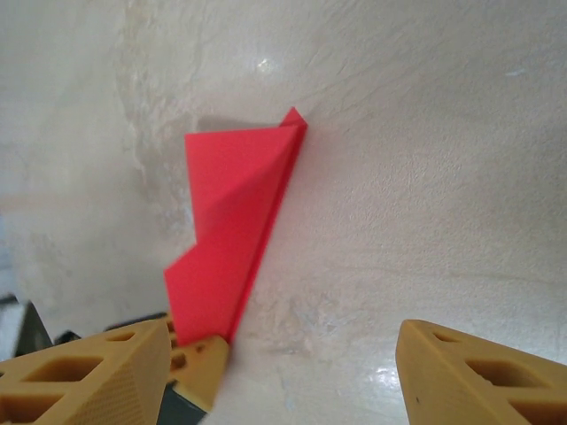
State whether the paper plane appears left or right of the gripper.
left
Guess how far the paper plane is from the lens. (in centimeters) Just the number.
19.4
